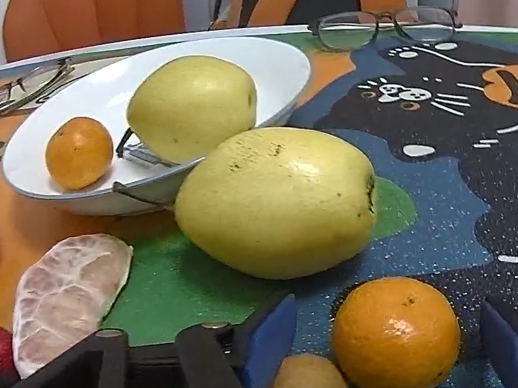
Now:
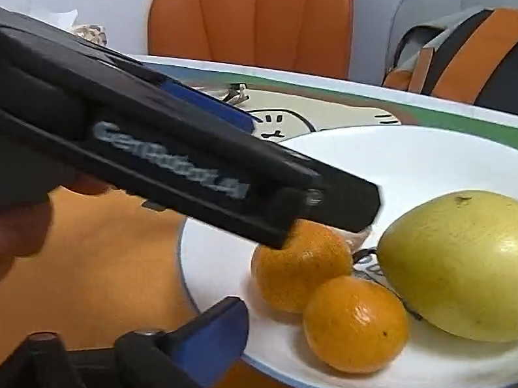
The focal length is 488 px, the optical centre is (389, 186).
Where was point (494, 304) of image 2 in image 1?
[191, 125]
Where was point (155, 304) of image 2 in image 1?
[1, 214]
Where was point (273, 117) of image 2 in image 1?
hidden
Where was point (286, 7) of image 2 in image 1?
out of view
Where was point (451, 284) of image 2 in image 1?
[162, 120]
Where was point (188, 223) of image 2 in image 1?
[10, 143]
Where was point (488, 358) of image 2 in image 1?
hidden
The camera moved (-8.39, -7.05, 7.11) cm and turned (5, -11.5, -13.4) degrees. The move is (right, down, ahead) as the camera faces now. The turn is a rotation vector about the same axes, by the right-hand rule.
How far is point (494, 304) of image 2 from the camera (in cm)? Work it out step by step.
In image 1: (191, 125)
Lens distortion: too large to triangulate
Depth by eye ≈ 17.6 cm
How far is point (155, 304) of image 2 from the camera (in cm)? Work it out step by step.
In image 1: (1, 214)
Lens distortion: too large to triangulate
Depth by eye ≈ 21.9 cm
